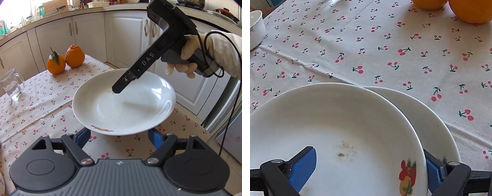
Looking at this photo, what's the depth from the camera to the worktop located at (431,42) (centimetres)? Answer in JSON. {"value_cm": 29.3}
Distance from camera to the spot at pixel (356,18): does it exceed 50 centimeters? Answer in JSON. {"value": false}
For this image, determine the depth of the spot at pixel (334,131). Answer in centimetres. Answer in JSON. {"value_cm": 16.9}
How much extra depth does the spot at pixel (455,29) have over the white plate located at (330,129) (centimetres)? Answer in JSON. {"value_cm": 13.0}
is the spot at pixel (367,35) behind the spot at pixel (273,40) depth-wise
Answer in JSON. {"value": false}
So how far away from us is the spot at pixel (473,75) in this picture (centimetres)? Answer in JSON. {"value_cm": 24.3}
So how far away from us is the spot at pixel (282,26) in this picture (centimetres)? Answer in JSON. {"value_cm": 43.4}
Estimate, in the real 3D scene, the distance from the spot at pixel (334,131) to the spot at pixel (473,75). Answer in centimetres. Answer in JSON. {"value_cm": 18.0}
